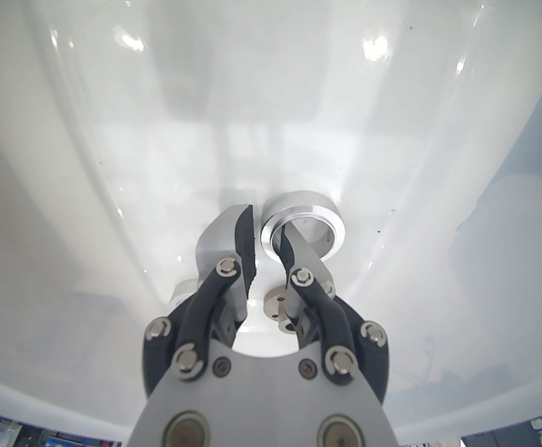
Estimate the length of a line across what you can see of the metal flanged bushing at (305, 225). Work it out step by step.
Physical span ≈ 4.6 cm
Endpoints: (262, 228), (343, 224)
Span in the image = √((343 - 262)² + (228 - 224)²) = 81 px
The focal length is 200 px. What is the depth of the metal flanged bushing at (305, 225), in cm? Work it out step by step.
Distance from the camera = focal length × physical span / span in the image = 200 × 4.6 / 81 = 11.4 cm
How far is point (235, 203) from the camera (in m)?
0.118
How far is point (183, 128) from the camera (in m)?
0.092
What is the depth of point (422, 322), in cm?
21.2
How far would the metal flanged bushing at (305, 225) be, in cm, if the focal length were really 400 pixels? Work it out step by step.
Distance from the camera = focal length × physical span / span in the image = 400 × 4.6 / 81 = 22.7 cm
